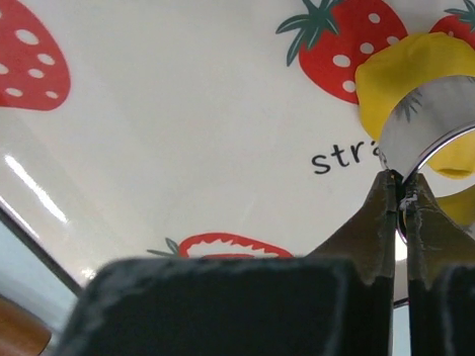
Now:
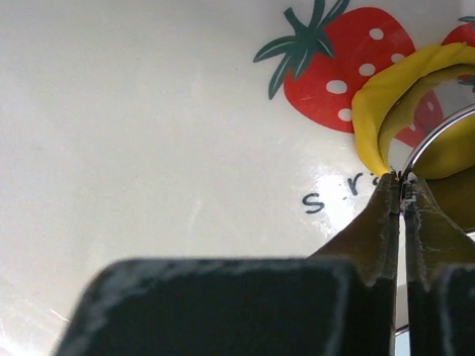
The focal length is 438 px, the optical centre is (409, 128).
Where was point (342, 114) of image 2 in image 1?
[347, 86]
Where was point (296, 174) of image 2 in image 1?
[307, 135]
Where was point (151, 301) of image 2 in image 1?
on the gripper
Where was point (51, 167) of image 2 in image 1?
[123, 104]
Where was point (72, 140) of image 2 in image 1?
[139, 83]
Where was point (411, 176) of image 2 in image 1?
on the gripper
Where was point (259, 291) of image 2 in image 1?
on the gripper
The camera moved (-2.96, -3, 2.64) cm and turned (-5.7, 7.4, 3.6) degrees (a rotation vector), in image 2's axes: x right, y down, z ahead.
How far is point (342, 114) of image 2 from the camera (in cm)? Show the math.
Same point in image 1: (347, 86)
Lens distortion: small
With the camera's turn undone = (347, 86) rotated by (5.7, -7.4, -3.6) degrees = (282, 46)
Disparity in y = 46 − 114 = -68 px
Pixels from centre = 46 − 128 = -82 px
Depth = (focal length × move down − pixels from centre × move ahead) ÷ disparity = (438 × (-3) − (-82) × 2.64) ÷ (-68) = (-1314 − (-216.48)) ÷ (-68) = -1097.52 ÷ (-68) = 16.1 cm
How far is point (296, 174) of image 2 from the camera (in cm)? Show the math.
Same point in image 1: (307, 135)
Lens distortion: small
With the camera's turn undone = (307, 135) rotated by (5.7, -7.4, -3.6) degrees = (244, 99)
Disparity in y = 99 − 174 = -75 px
Pixels from centre = 99 − 128 = -29 px
Depth = (focal length × move down − pixels from centre × move ahead) ÷ disparity = (438 × (-3) − (-29) × 2.64) ÷ (-75) = (-1314 − (-76.56)) ÷ (-75) = -1237.44 ÷ (-75) = 16.5 cm
